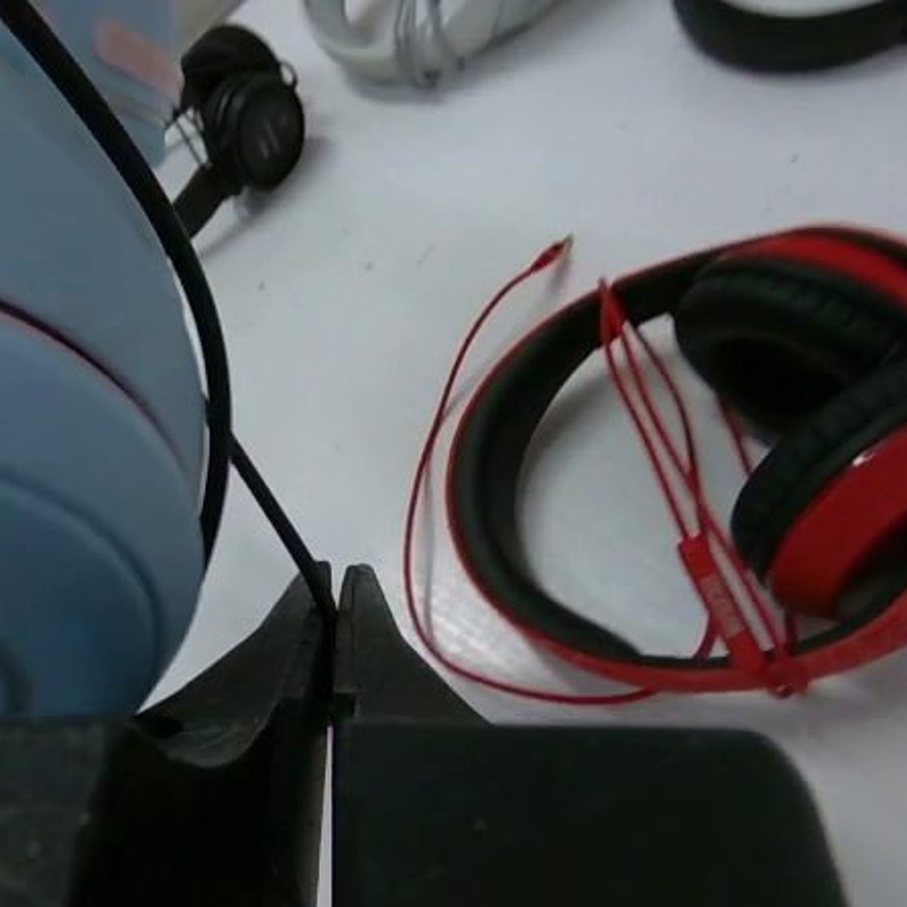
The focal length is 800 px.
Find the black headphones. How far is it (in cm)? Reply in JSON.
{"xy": [240, 92], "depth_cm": 48.4}
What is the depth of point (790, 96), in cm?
38.9
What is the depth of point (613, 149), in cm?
42.1
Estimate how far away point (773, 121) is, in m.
0.387
